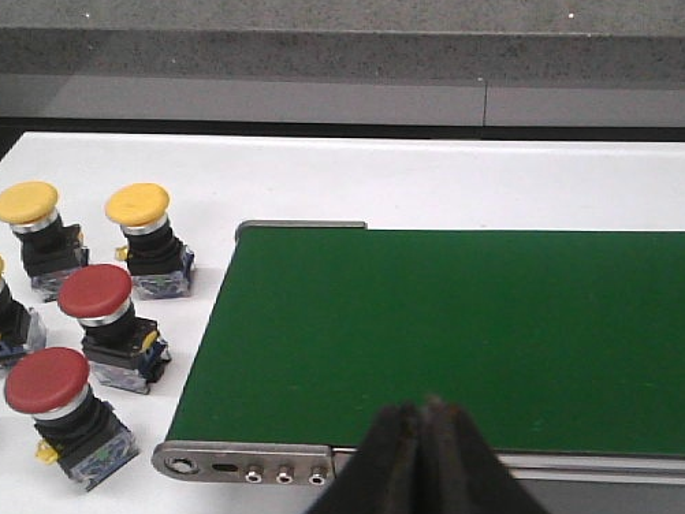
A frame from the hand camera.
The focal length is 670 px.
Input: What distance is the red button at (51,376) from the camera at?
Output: 0.320 m
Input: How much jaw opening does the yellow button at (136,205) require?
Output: 0.037 m
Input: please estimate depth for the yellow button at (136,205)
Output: 0.412 m
